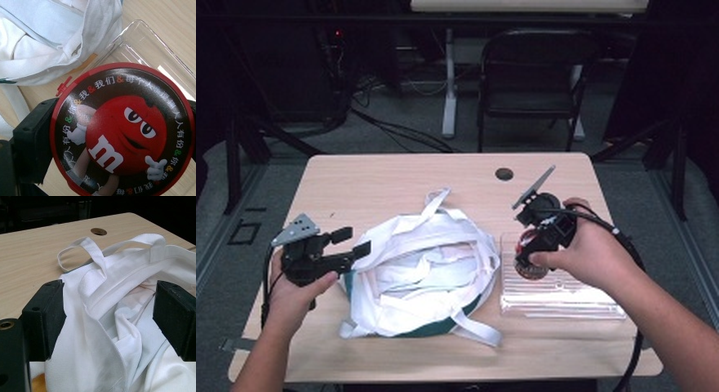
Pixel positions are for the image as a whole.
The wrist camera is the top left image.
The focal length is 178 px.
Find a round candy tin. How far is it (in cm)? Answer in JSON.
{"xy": [121, 131], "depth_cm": 6.8}
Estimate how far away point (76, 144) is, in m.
0.07
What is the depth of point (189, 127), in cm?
6.9
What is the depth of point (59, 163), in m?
0.07
